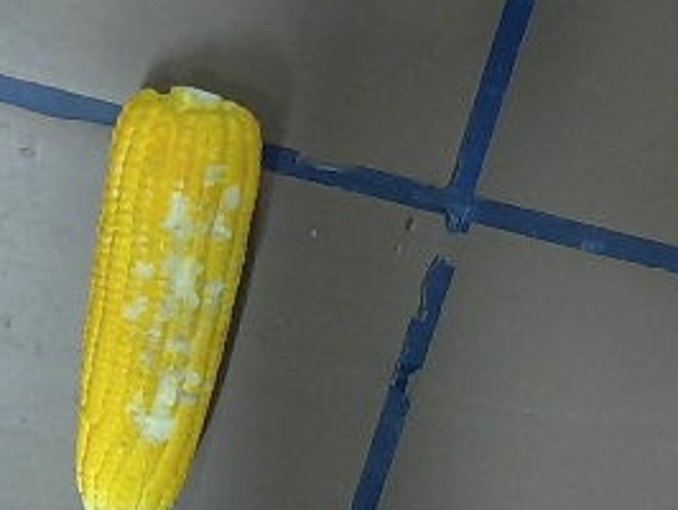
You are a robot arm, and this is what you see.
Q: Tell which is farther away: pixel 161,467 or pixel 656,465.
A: pixel 656,465
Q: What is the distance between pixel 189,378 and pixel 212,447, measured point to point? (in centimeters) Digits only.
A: 6.3
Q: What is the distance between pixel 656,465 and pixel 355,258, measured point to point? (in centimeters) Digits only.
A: 14.7
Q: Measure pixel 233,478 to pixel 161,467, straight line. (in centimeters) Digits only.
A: 5.4
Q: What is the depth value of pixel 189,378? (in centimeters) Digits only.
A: 40.3
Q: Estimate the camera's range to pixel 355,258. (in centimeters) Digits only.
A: 44.0
